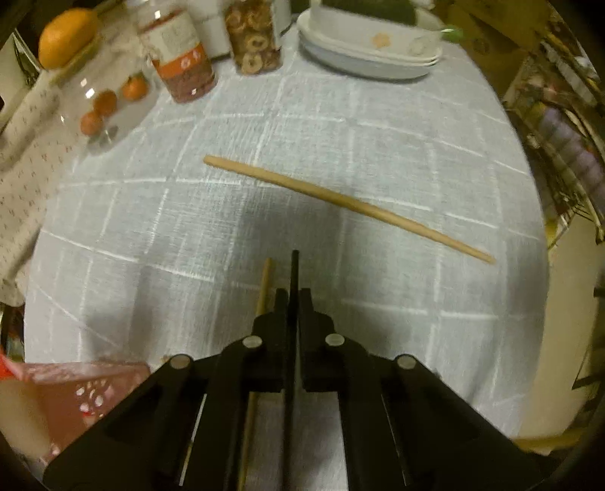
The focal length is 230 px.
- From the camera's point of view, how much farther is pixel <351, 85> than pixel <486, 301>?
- About 7.1 cm.
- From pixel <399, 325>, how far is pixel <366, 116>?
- I get 16.8 cm.
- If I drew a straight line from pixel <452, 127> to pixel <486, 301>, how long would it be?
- Approximately 16.1 cm.
